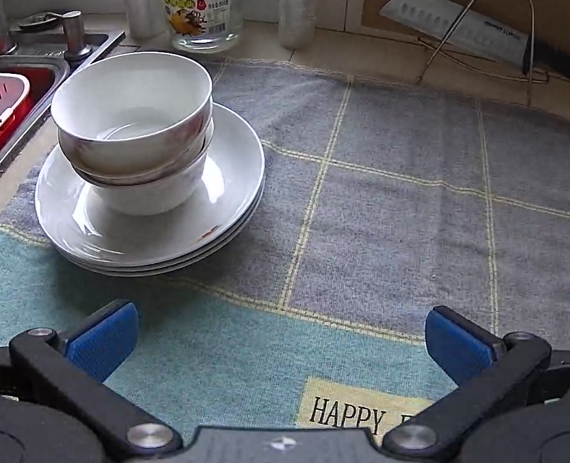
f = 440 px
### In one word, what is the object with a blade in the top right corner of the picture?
Knife

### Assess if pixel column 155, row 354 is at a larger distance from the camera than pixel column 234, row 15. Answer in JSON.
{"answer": false}

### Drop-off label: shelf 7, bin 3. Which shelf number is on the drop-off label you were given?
Shelf 7

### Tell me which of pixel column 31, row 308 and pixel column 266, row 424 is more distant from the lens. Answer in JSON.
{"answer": "pixel column 31, row 308"}

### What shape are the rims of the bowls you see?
The rims of the bowls are round.

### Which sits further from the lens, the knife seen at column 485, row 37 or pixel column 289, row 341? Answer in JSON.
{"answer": "knife seen at column 485, row 37"}

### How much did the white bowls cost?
I can't tell from the photo what the bowls cost.

